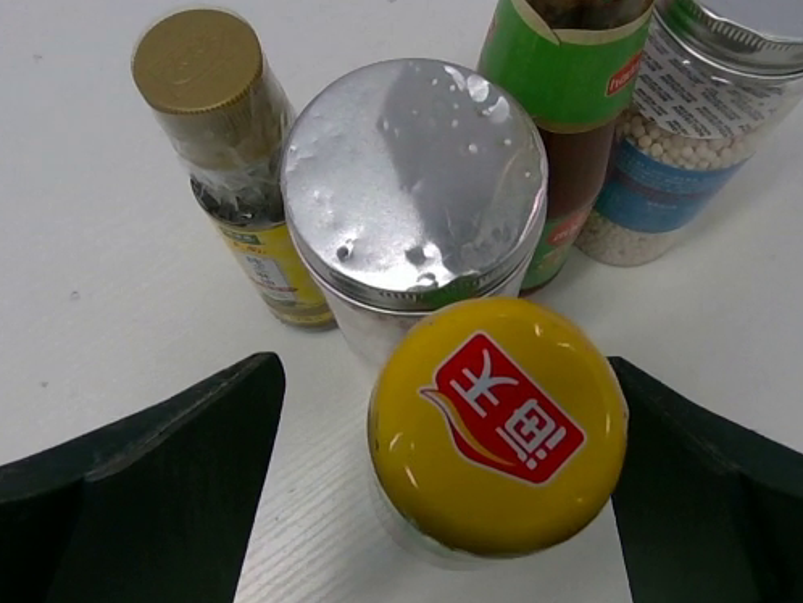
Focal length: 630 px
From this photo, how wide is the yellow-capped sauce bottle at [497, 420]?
~3.2 centimeters.
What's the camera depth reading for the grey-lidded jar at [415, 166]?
~13.2 centimeters.
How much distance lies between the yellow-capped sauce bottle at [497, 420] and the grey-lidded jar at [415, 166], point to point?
~7.1 centimeters.
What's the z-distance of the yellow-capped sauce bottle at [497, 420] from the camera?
~7.6 centimeters.
